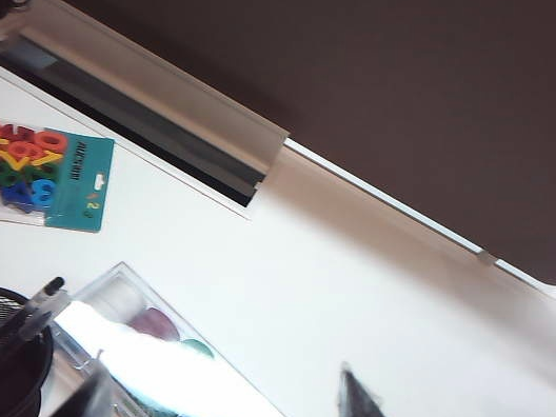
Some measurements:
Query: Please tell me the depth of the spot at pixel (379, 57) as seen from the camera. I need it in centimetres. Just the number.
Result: 51.9
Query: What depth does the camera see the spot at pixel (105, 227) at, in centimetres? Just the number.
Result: 47.1
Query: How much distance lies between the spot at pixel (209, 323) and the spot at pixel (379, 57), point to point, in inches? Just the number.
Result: 13.0
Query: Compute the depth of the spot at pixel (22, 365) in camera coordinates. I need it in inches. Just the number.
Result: 12.5
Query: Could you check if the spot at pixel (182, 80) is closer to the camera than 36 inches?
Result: Yes
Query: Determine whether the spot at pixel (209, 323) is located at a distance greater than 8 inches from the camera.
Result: Yes
